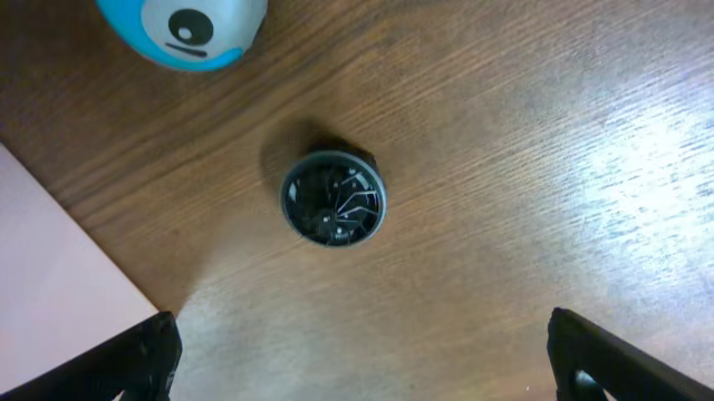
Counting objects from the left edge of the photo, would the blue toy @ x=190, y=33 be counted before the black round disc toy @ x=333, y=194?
Yes
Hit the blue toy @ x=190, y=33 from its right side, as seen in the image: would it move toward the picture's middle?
No
